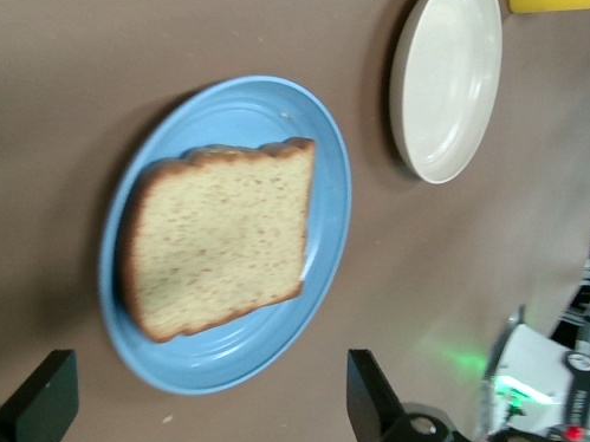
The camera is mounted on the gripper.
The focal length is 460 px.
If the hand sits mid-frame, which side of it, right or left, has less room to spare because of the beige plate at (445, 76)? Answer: right
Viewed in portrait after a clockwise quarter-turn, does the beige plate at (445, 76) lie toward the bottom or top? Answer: bottom
